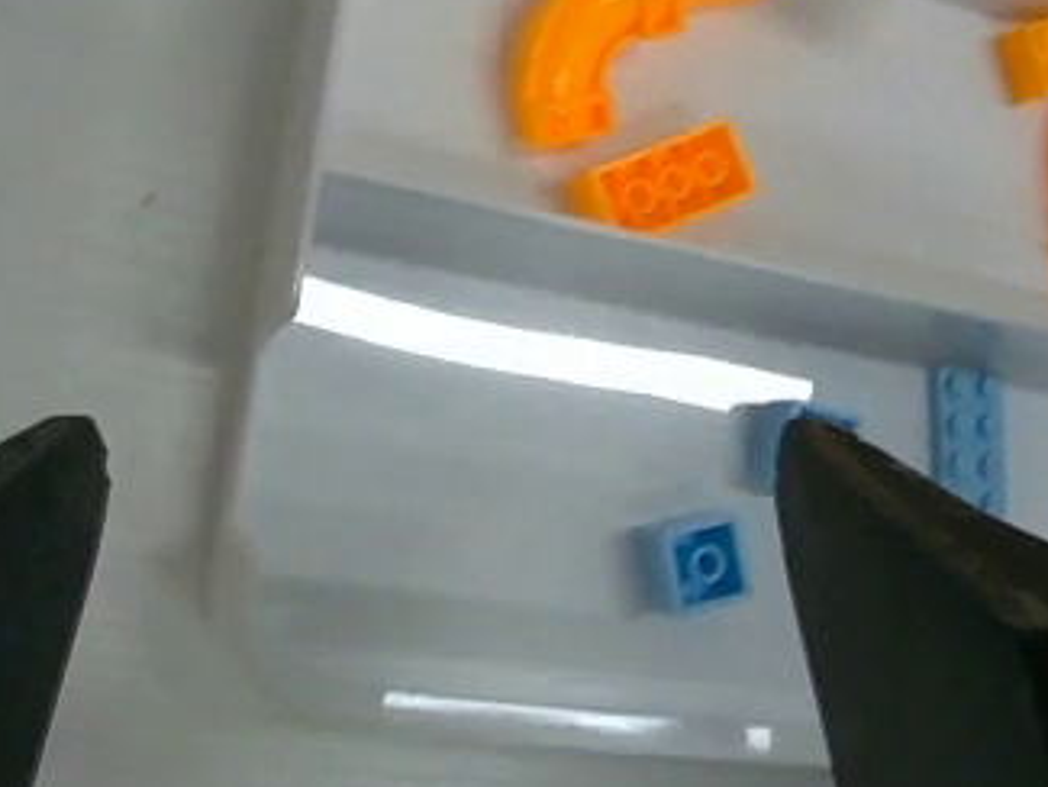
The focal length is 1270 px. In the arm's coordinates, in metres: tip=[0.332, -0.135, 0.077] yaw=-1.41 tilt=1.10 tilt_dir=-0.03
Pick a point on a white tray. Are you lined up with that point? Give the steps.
White tray: pixel (420, 546)
Where the gripper would land if lowered straight down: (325, 473)
Gap right in the image: about 0.017 m
Gap up in the image: about -0.013 m
Image right, in the arm's axes = (cos(yaw), sin(yaw)) = (cos(-1.41), sin(-1.41)) = (0.160, -0.987)
Image up, in the arm's axes = (-sin(yaw), cos(yaw)) = (0.987, 0.160)
Move = gap right * image right + gap up * image up = 0.017 * (0.160, -0.987) + (-0.013) * (0.987, 0.160) = (-0.010, -0.019) m
New position = tip + move = (0.332, -0.135) + (-0.010, -0.019) = (0.322, -0.154) m
Length of the move = sqrt((-0.010)^2 + (-0.019)^2) = 0.021 m
Lined up (within 0.02 m)? 0.021 >= 0.02, so no
